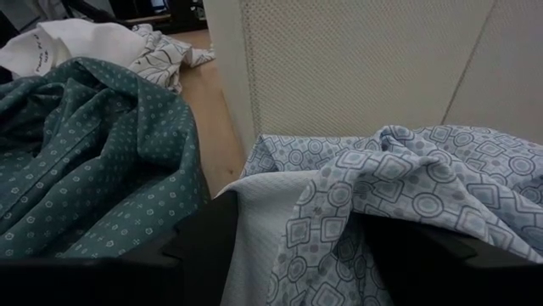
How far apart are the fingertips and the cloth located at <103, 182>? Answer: Distance is 146 mm.
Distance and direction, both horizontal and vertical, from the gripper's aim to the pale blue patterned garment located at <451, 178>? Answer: 35 mm right and 25 mm up, roughly.
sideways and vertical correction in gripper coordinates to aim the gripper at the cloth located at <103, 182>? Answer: Go 126 mm left and 26 mm down.
